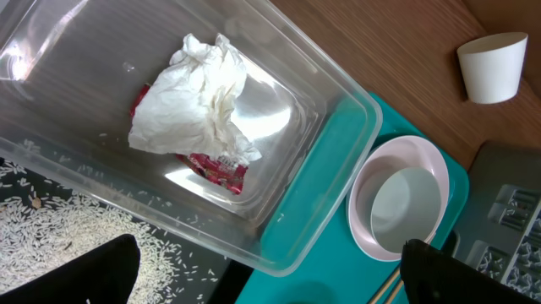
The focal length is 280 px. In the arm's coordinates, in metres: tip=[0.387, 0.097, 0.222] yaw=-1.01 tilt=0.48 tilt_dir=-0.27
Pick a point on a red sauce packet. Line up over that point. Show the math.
Red sauce packet: at (224, 172)
Going straight down, the gripper lands at: (201, 161)
Gap right in the image ~ 0.023 m
Gap up in the image ~ -0.014 m
Image right, in the arm's axes = (cos(yaw), sin(yaw)) = (cos(-1.01), sin(-1.01)) = (0.532, -0.847)
Image up, in the arm's axes = (-sin(yaw), cos(yaw)) = (0.847, 0.532)
Move = gap right * image right + gap up * image up = 0.023 * (0.532, -0.847) + (-0.014) * (0.847, 0.532) = (0.000, -0.027) m
New position = tip + move = (0.387, 0.097) + (0.000, -0.027) = (0.387, 0.070) m
Length of the move = sqrt(0.000**2 + (-0.027)**2) = 0.027 m
Lined up before moving (within 0.02 m)? 0.027 >= 0.02, so no
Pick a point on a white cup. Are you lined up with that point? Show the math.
White cup: at (491, 55)
Going straight down, the gripper lands at: (201, 161)
Gap right in the image ~ 0.387 m
Gap up in the image ~ 0.129 m
Image right, in the arm's axes = (cos(yaw), sin(yaw)) = (cos(-1.01), sin(-1.01)) = (0.532, -0.847)
Image up, in the arm's axes = (-sin(yaw), cos(yaw)) = (0.847, 0.532)
Move = gap right * image right + gap up * image up = 0.387 * (0.532, -0.847) + 0.129 * (0.847, 0.532) = (0.315, -0.259) m
New position = tip + move = (0.387, 0.097) + (0.315, -0.259) = (0.702, -0.162) m
Length of the move = sqrt(0.315**2 + (-0.259)**2) = 0.408 m
Lined up (within 0.02 m)? 0.408 >= 0.02, so no
